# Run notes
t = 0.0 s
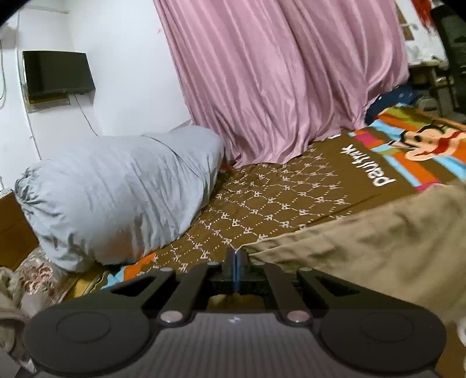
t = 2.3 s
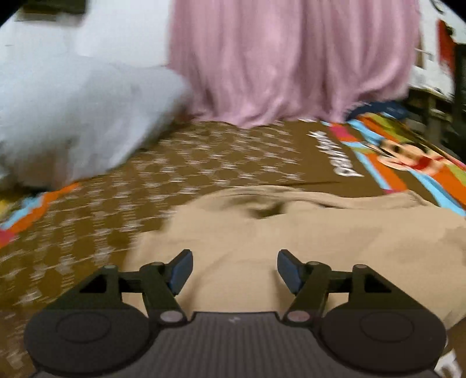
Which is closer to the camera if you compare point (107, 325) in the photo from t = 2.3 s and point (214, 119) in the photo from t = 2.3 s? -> point (107, 325) in the photo from t = 2.3 s
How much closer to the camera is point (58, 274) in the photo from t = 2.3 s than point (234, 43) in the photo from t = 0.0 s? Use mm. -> 789mm
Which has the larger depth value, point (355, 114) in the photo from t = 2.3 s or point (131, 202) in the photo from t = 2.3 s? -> point (355, 114) in the photo from t = 2.3 s
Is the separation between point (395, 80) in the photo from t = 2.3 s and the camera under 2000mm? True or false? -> true
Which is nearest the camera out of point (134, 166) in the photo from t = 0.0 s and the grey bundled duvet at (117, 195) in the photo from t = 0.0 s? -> the grey bundled duvet at (117, 195) in the photo from t = 0.0 s
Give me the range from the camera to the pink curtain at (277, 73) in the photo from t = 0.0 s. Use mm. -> roughly 1020mm
